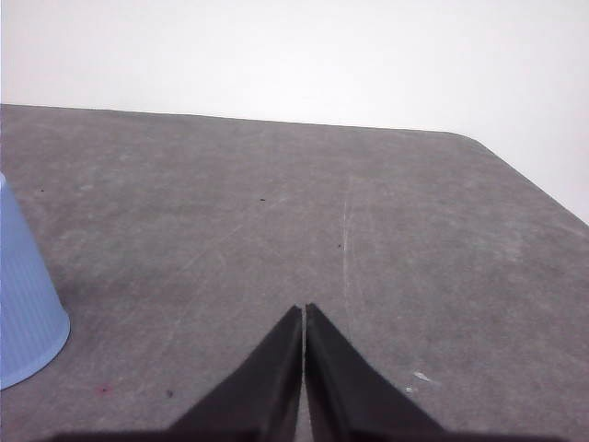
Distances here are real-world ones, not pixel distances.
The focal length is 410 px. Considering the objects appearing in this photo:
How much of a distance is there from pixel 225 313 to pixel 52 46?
55.7cm

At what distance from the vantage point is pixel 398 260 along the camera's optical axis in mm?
383

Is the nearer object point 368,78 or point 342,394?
point 342,394

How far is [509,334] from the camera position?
0.312 meters

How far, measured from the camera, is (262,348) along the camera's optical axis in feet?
0.316

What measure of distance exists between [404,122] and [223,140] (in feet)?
1.069

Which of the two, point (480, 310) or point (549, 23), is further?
point (549, 23)

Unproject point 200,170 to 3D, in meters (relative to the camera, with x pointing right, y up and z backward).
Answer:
(-0.125, 0.060, -0.510)

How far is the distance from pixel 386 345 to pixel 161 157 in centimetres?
38.1

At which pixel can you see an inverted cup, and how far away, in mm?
(24,296), 233 mm

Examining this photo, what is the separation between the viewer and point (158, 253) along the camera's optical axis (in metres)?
0.357

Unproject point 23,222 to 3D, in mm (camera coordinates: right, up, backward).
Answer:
(-157, -1, -236)

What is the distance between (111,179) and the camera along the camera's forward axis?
0.468 meters

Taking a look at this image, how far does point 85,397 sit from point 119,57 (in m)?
0.556

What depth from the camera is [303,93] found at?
2.267 feet

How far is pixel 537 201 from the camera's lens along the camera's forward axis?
529 mm

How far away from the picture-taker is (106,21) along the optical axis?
24.11 inches

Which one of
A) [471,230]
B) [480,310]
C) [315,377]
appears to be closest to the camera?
[315,377]
